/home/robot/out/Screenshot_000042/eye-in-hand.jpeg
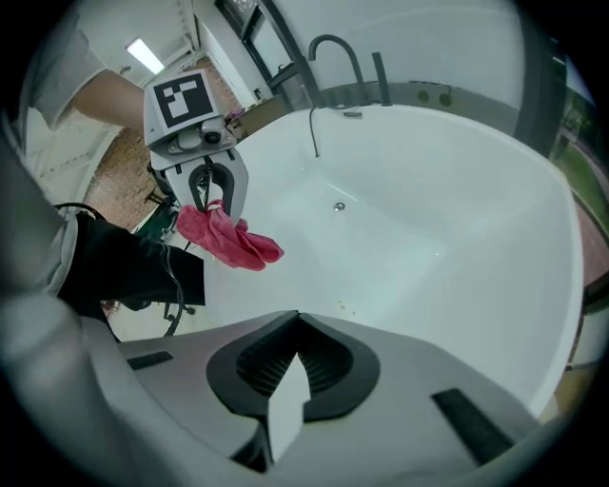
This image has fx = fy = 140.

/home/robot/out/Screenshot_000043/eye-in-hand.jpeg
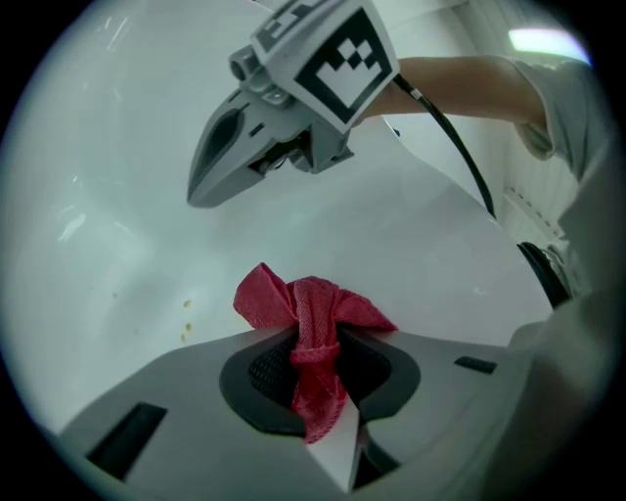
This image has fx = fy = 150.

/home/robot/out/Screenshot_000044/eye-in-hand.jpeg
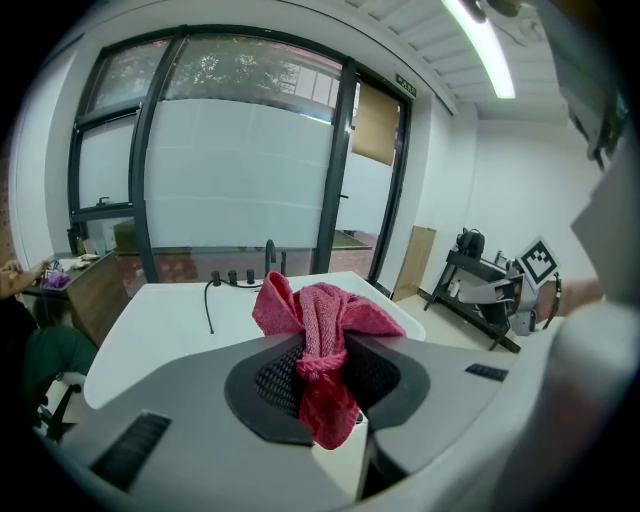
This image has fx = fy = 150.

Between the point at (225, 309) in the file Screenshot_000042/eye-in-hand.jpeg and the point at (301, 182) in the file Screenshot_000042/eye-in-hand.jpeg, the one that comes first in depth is the point at (225, 309) in the file Screenshot_000042/eye-in-hand.jpeg.
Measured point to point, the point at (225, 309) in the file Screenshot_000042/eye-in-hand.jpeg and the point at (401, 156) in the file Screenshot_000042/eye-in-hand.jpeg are 979 millimeters apart.
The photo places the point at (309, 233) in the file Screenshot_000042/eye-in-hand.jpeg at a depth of 691 millimeters.
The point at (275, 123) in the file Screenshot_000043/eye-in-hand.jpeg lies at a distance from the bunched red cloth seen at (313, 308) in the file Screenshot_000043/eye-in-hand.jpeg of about 117 millimeters.
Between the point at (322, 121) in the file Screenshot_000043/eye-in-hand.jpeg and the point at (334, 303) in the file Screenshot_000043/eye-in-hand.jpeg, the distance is 118 millimeters.
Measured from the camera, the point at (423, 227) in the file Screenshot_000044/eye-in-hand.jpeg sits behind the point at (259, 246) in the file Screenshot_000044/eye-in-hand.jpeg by 297 millimeters.
